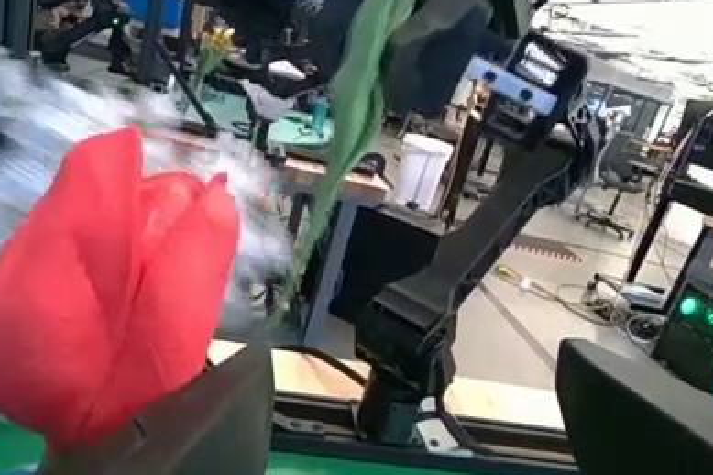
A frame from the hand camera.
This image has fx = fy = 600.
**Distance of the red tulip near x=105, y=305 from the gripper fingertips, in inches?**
2.1 in

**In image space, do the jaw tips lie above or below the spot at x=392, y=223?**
below

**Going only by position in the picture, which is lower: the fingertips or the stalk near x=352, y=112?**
the fingertips

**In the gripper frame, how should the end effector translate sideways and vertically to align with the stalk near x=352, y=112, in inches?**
0.4 in to the left and 1.3 in up

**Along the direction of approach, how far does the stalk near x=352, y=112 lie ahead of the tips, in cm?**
13.5 cm

